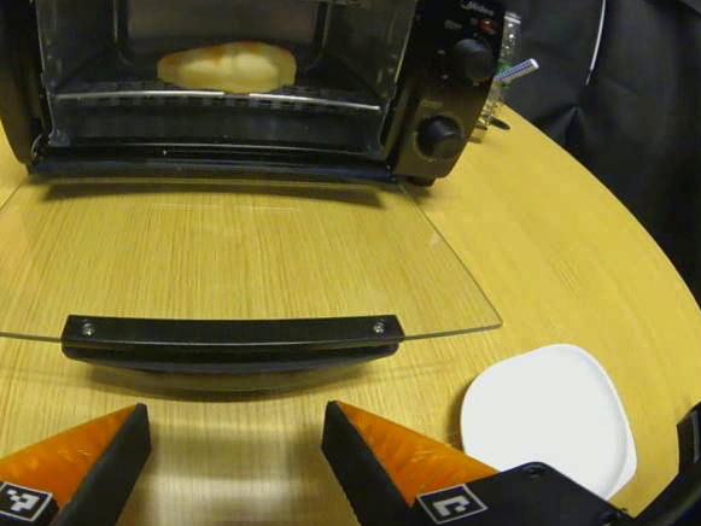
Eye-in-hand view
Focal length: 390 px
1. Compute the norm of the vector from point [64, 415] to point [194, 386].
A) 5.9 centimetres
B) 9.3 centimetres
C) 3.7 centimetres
A
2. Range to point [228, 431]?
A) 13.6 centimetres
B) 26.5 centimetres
A
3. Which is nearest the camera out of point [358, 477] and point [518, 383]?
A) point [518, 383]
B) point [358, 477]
B
